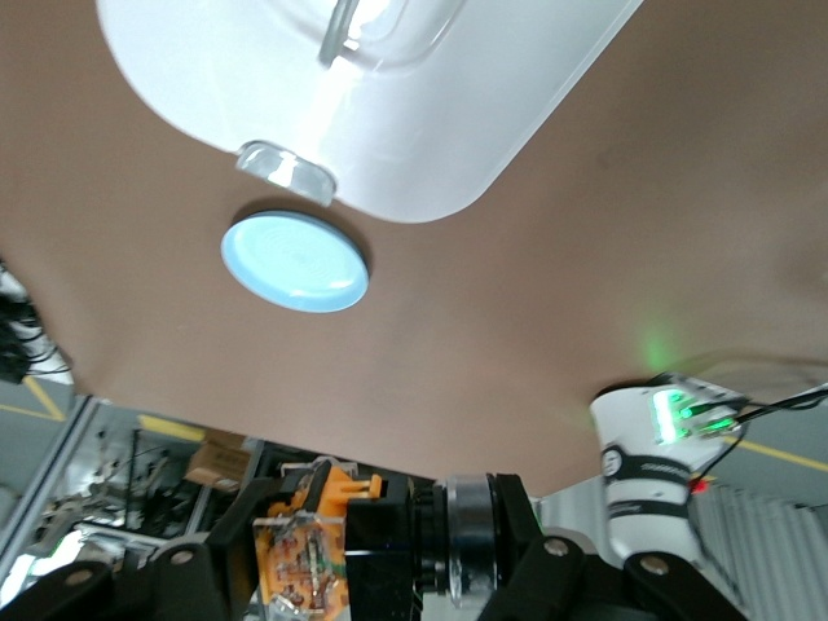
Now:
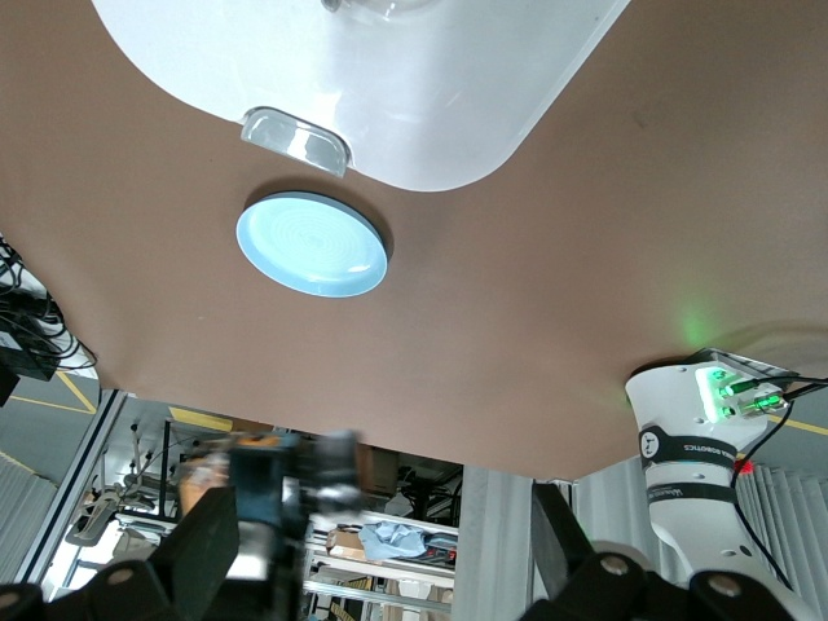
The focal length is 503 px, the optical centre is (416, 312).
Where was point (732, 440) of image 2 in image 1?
[688, 460]
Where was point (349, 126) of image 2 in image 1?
[338, 162]
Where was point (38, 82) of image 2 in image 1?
[37, 97]
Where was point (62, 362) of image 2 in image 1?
[35, 366]
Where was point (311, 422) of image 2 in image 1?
[287, 434]
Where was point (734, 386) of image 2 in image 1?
[691, 408]
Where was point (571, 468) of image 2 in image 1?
[539, 485]
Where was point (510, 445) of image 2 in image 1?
[481, 461]
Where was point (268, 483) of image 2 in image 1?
moved
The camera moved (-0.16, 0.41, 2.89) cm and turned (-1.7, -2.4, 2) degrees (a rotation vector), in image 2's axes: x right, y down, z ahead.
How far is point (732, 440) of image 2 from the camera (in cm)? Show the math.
Match in image 1: (688, 460)
Lens distortion: small
With the camera's turn undone = (688, 460) rotated by (1.7, 2.4, -2) degrees = (718, 437)
Disparity in x = 718 - 732 = -14 px
Pixels from centre = 718 - 416 = 302 px
Depth = (focal length · move right - pixels from centre · move ahead) / disparity = (503 · (-0.16) - 302 · 2.89) / (-14) = (-80.48 - 872.78) / (-14) = -953.26 / (-14) = 68.1 cm
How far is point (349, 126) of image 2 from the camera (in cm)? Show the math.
Match in image 1: (338, 162)
Lens distortion: small
With the camera's turn undone = (338, 162) rotated by (1.7, 2.4, -2) degrees = (353, 149)
Disparity in y = 149 - 126 = 23 px
Pixels from centre = 149 - 312 = -163 px
Depth = (focal length · move down - pixels from centre · move ahead) / disparity = (503 · 0.41 - (-163) · 2.89) / 23 = (206.23 - (-471.07)) / 23 = 677.3 / 23 = 29.4 cm
